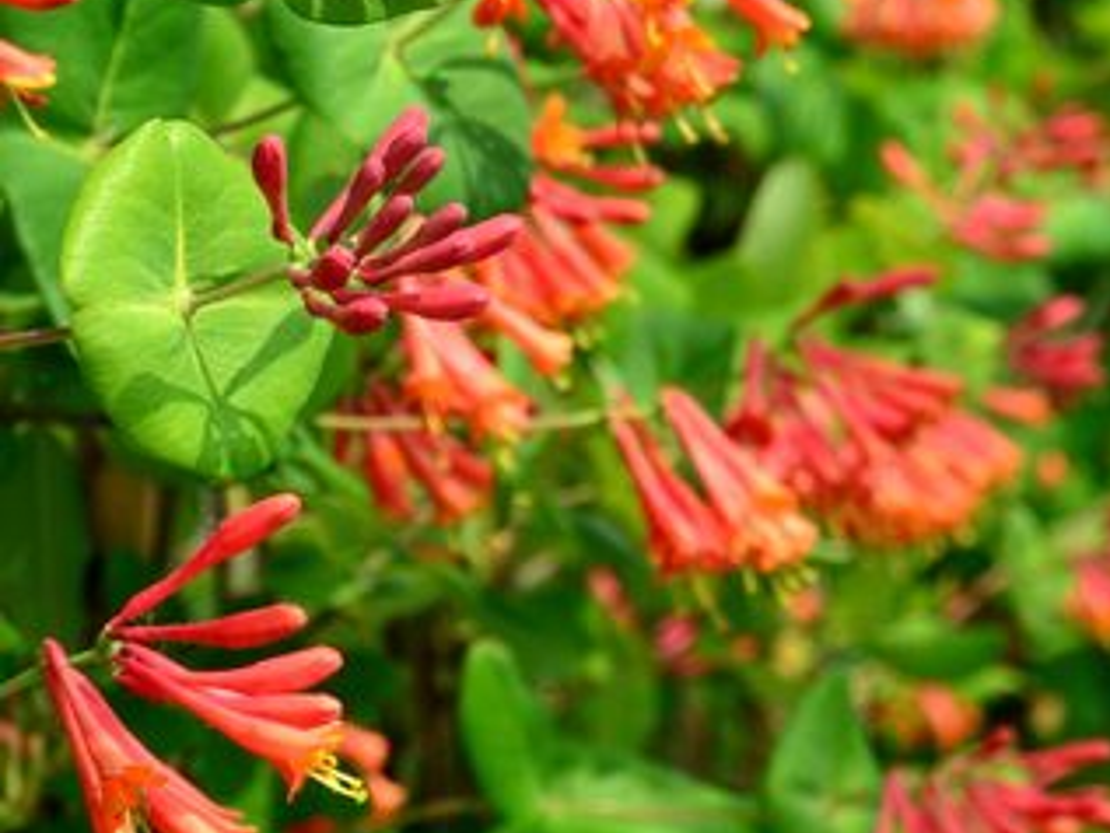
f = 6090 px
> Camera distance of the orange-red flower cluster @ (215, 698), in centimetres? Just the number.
89.5
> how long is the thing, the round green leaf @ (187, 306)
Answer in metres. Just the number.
0.054
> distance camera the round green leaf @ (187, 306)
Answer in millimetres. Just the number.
921
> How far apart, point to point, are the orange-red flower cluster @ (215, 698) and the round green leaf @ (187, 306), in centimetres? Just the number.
6.2
